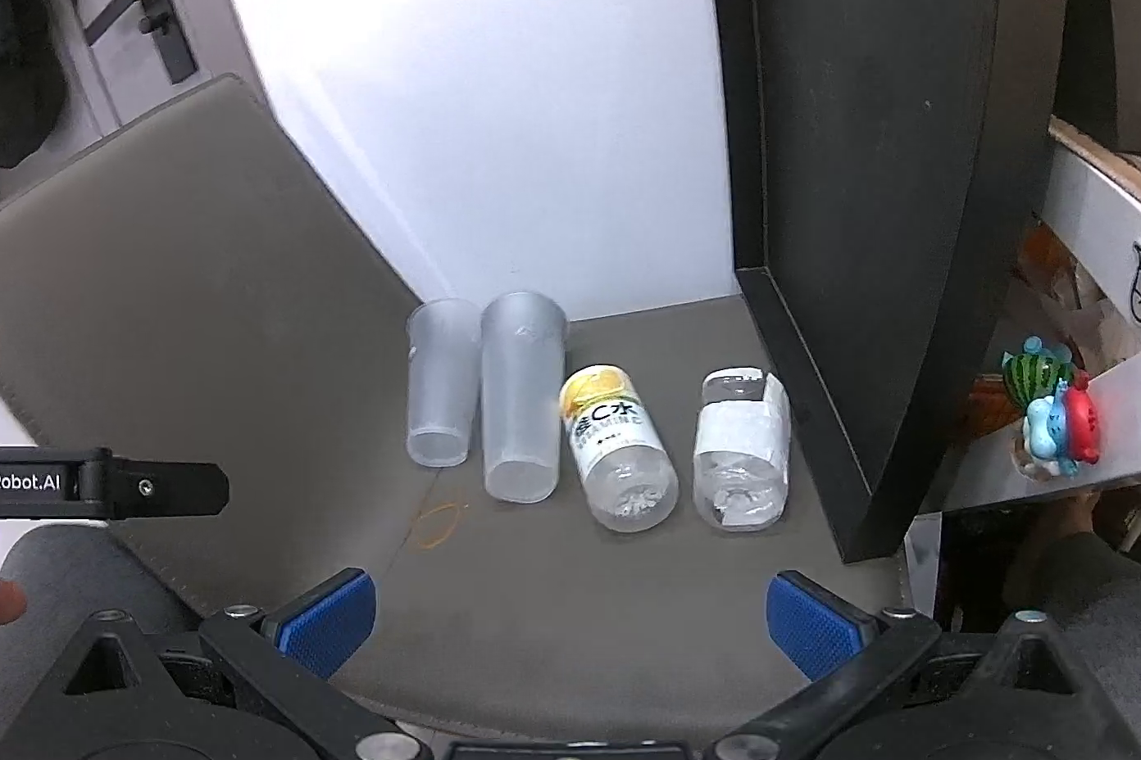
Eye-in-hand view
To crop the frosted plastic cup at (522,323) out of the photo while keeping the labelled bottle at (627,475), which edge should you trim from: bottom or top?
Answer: Top.
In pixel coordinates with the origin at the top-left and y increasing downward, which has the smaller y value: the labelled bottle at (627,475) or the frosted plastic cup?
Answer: The frosted plastic cup.
